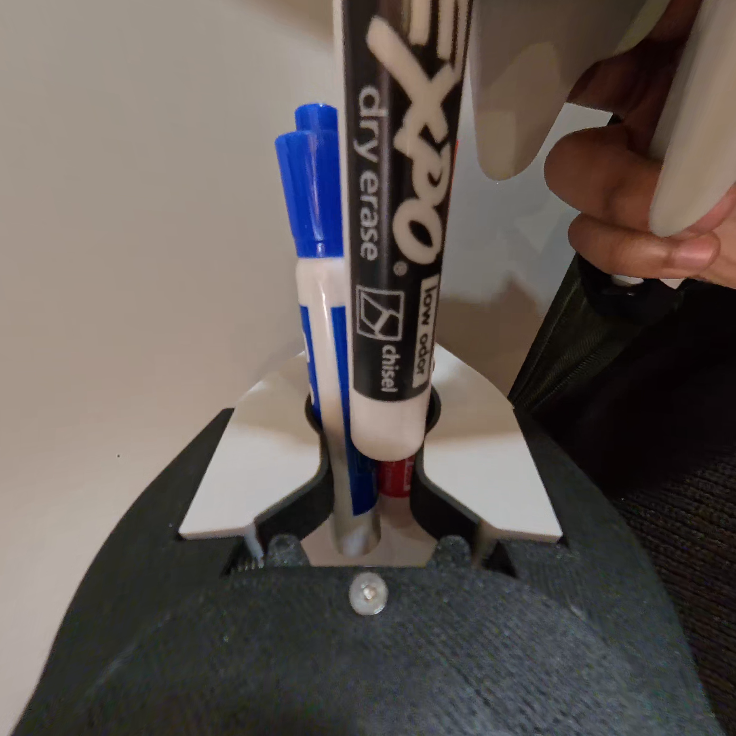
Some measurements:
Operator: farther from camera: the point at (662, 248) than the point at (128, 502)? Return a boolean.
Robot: False
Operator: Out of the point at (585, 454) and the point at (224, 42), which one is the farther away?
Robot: The point at (585, 454).
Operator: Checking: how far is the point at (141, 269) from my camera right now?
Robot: 148 mm.
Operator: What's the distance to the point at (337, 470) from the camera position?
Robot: 93 mm.
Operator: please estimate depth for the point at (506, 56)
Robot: 75 mm.
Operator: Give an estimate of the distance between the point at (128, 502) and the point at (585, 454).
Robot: 272 mm.
